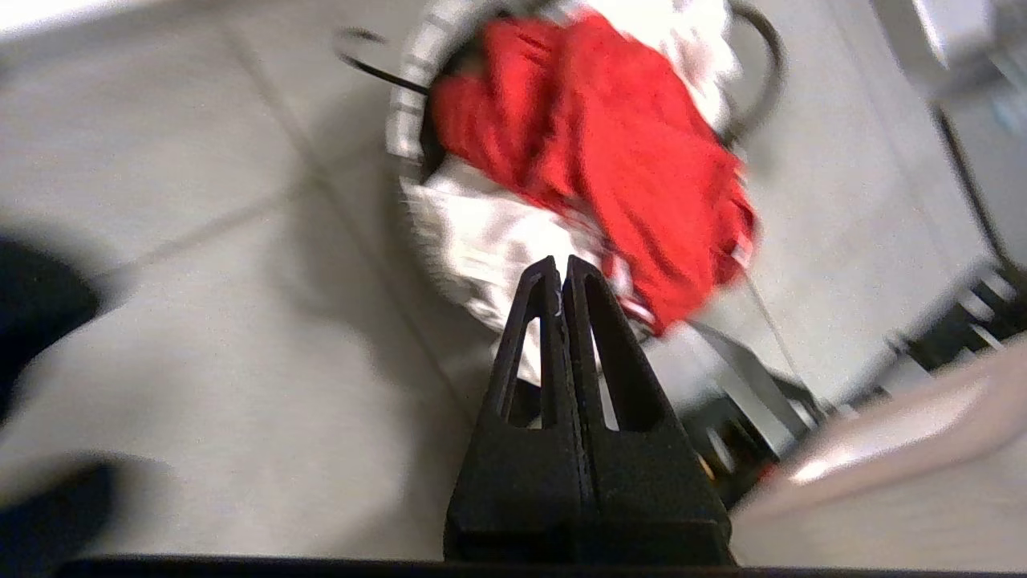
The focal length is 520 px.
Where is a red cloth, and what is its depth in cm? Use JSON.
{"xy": [575, 121], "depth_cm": 45.2}
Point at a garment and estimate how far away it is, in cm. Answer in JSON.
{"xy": [679, 26], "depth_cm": 54.3}
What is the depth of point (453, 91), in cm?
46.9
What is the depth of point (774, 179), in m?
1.171
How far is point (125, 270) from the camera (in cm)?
65.7
